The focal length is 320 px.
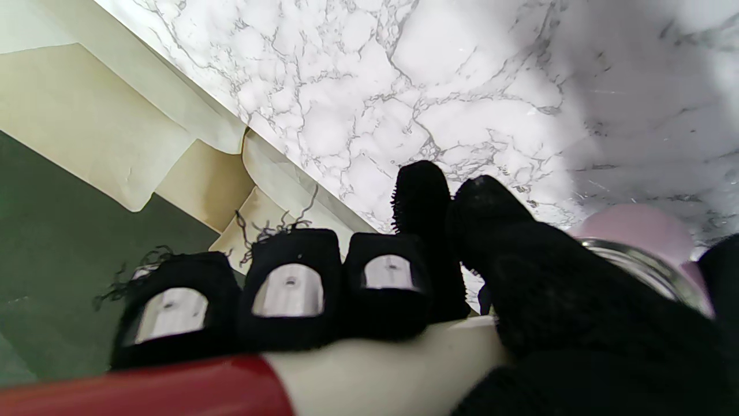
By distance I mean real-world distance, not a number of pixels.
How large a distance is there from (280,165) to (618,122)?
503mm

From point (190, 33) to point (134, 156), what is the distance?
232mm

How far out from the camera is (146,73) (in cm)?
45.1

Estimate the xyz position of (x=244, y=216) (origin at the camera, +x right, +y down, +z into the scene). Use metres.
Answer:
(-0.213, 0.008, 0.574)

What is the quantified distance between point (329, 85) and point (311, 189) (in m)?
0.348

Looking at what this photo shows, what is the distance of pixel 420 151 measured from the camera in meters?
0.332

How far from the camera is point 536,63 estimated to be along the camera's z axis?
0.204 metres

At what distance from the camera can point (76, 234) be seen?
16.39 inches

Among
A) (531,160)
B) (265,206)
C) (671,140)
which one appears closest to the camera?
(671,140)

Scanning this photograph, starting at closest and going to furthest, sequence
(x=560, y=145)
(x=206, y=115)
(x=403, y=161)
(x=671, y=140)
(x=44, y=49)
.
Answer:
(x=671, y=140) < (x=560, y=145) < (x=403, y=161) < (x=44, y=49) < (x=206, y=115)

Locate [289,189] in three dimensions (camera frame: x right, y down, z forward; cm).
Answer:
(-14.0, -4.4, 61.2)

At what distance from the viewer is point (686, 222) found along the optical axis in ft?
0.861

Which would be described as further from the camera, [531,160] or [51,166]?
[51,166]

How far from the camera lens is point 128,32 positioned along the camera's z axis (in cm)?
41.9

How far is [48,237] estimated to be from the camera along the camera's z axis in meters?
0.395

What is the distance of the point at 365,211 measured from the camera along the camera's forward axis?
518 millimetres

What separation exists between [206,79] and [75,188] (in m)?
0.233

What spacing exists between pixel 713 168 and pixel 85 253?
658 millimetres

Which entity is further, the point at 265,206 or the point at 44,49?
the point at 265,206

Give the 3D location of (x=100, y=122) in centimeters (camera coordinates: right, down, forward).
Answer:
(-36.0, -12.4, 43.0)

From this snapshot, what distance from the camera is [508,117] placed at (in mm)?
249

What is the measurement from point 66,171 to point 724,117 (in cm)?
64.3
